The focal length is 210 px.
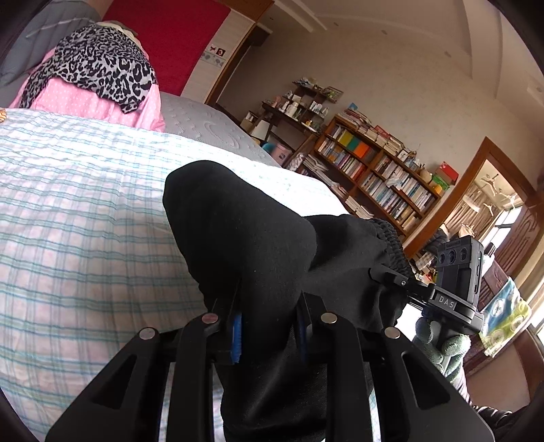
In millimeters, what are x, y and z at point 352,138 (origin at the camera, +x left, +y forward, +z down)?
(-1074, 2363, -1095)

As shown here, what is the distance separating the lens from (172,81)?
8.029 ft

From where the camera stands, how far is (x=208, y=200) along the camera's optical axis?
0.135m

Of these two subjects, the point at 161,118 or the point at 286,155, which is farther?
the point at 286,155

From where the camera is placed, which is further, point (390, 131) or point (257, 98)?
point (257, 98)

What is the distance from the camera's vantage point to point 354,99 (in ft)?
7.881

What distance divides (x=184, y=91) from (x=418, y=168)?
11.928 ft

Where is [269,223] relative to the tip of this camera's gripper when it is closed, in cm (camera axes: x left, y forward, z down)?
(-0.1, -0.5, -3.5)

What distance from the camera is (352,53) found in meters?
2.338

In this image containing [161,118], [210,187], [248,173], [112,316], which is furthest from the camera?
[161,118]

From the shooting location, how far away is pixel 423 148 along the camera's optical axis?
1766 millimetres

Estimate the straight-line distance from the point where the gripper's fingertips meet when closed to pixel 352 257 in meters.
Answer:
0.098

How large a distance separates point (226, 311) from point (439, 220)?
2468 mm

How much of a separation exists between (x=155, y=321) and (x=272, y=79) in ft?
14.721

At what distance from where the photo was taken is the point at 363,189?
2.244 metres

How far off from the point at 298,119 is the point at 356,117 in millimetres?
1012

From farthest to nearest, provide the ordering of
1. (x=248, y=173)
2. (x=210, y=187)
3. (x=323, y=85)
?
(x=323, y=85) > (x=248, y=173) > (x=210, y=187)

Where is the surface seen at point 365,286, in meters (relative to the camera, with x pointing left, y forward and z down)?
(-0.096, 0.186, 0.062)

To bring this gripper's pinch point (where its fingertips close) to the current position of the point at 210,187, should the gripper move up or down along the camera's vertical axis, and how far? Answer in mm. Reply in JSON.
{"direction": "up", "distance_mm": 60}

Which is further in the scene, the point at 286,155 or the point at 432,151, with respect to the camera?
the point at 286,155

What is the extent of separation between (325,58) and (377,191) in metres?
2.589

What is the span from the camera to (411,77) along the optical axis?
1.730 m

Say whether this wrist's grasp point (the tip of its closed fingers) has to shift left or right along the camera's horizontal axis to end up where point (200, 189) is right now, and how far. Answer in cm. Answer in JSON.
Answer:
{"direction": "left", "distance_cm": 4.8}

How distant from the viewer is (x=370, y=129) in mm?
2094

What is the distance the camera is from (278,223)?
0.419ft

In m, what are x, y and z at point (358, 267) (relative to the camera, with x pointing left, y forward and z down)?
(-0.088, 0.189, 0.042)

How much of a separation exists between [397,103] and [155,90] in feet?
8.669
